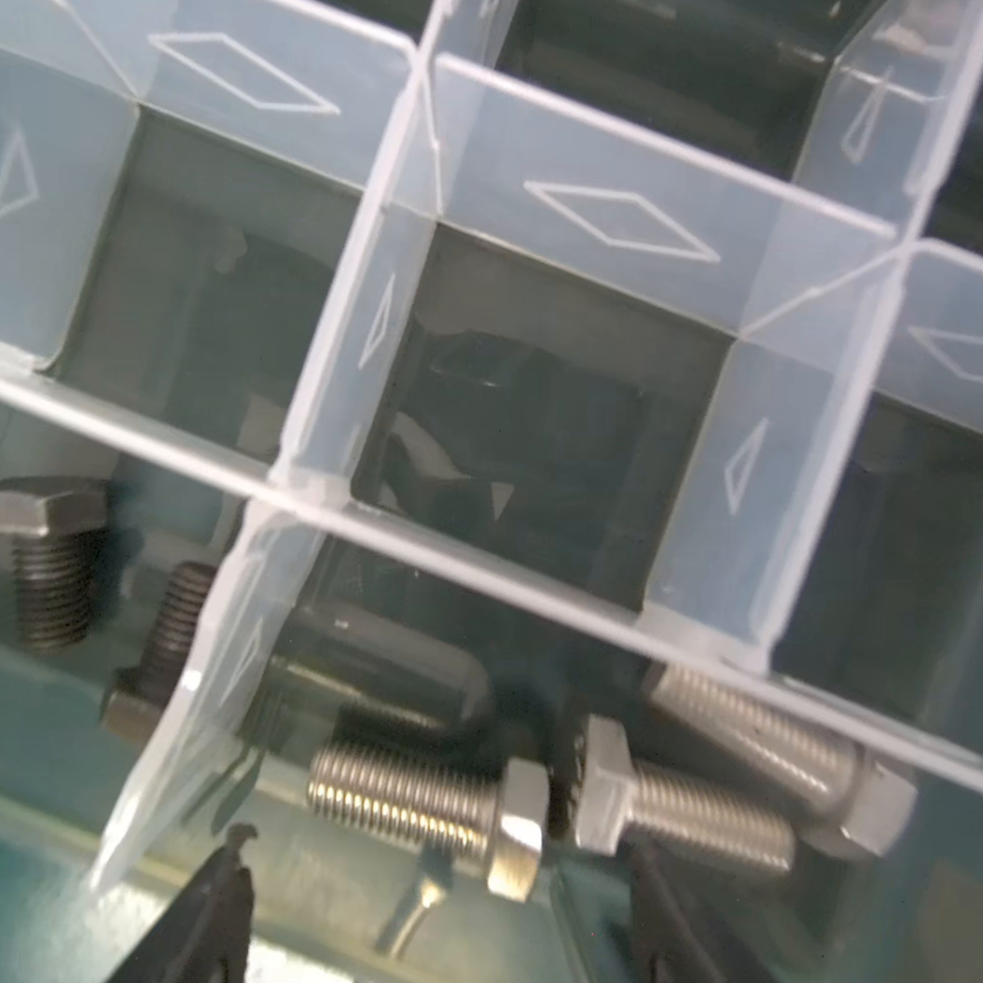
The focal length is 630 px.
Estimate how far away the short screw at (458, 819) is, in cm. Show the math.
Actual size: about 4.9 cm
Edges: (307, 796), (543, 833)
Size in the image = sqrt((543 - 307)^2 + (833 - 796)^2) = 239 px
Depth = focal length * actual size / size in the image = 630 * 4.9 / 239 = 12.9 cm
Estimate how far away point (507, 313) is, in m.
0.141
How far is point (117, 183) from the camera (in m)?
0.139
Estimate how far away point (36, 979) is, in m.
0.145
